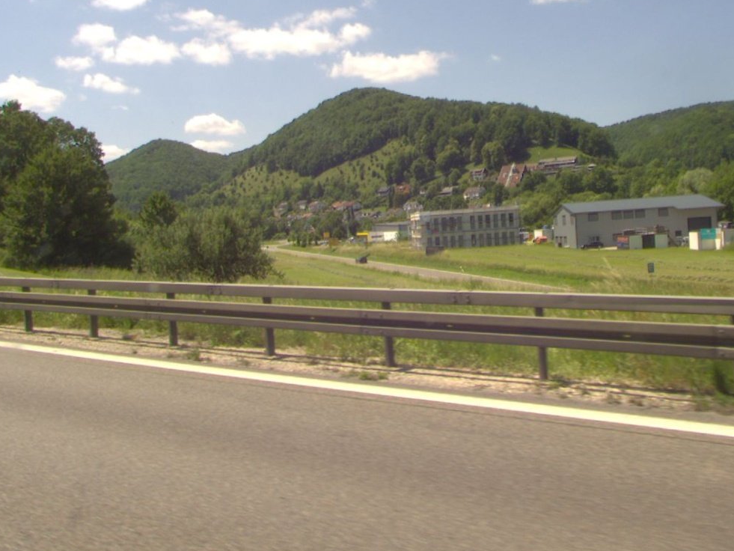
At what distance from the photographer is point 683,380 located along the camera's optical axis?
7.70m

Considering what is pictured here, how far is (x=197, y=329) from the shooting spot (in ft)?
40.3

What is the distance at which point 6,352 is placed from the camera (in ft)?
36.0

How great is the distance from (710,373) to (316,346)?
5330mm

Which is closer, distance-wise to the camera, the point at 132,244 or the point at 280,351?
the point at 280,351

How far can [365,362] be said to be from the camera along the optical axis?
9.55m

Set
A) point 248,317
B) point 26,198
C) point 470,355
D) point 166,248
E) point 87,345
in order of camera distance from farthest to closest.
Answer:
point 26,198 > point 166,248 > point 87,345 > point 248,317 > point 470,355

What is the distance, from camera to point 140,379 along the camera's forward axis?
28.4ft

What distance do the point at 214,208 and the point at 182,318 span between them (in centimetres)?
5022

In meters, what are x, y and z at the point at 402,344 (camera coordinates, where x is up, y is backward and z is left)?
(-0.92, -10.22, -0.50)

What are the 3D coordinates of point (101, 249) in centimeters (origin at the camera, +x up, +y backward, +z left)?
(211, -6179, 2218)

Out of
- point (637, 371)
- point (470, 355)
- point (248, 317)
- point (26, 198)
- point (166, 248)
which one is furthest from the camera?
point (26, 198)

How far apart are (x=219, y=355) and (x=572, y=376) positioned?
4.88 meters

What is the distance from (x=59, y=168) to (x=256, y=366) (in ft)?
192

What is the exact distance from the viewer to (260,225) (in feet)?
184

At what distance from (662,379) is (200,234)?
5211cm

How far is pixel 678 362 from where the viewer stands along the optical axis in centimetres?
780

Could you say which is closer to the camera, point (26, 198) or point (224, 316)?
point (224, 316)

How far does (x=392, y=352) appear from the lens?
30.1 feet

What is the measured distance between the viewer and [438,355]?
9616 millimetres

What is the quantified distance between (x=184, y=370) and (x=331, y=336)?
2.39m

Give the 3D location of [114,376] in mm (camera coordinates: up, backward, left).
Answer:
(-1155, -8893, 3004)

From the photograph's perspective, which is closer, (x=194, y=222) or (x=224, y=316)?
(x=224, y=316)
